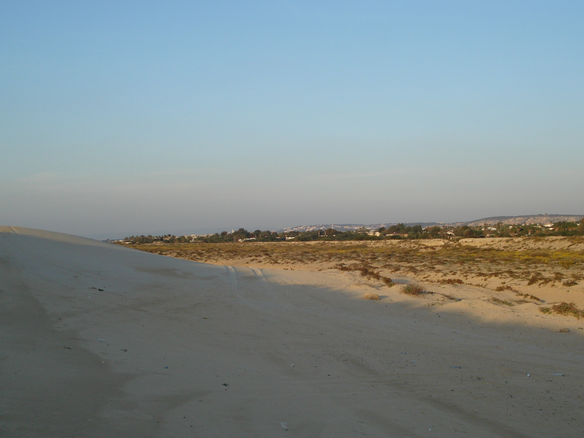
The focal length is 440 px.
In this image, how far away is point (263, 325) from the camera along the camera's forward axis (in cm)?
1148

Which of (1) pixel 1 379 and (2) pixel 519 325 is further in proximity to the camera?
(2) pixel 519 325

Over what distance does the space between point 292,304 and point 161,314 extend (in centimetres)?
470

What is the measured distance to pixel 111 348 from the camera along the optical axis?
8004mm

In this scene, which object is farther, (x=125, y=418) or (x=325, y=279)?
(x=325, y=279)

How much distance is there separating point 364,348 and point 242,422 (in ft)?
15.5

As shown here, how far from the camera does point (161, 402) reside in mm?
5632

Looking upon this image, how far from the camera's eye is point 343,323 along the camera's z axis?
12.1m

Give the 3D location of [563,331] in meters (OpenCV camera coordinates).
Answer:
(7.17, 2.99, 10.88)

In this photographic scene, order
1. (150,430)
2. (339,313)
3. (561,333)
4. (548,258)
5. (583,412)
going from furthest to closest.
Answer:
(548,258)
(339,313)
(561,333)
(583,412)
(150,430)

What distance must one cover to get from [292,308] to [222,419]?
9028 mm

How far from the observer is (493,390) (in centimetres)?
674

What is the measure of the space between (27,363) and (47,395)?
1.34 metres

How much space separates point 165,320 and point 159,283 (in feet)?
17.0

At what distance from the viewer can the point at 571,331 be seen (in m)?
10.9

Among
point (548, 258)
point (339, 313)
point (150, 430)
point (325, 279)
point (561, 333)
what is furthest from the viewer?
point (548, 258)

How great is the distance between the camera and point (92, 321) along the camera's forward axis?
9820 millimetres

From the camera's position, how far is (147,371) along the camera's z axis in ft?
22.9

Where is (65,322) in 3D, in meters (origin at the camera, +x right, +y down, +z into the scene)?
(-4.59, 2.14, 9.35)

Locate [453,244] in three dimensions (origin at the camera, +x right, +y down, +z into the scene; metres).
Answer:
(17.92, 2.85, 47.44)

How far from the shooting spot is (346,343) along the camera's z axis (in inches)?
387

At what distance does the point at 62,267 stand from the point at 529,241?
4113 centimetres

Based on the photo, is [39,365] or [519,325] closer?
[39,365]
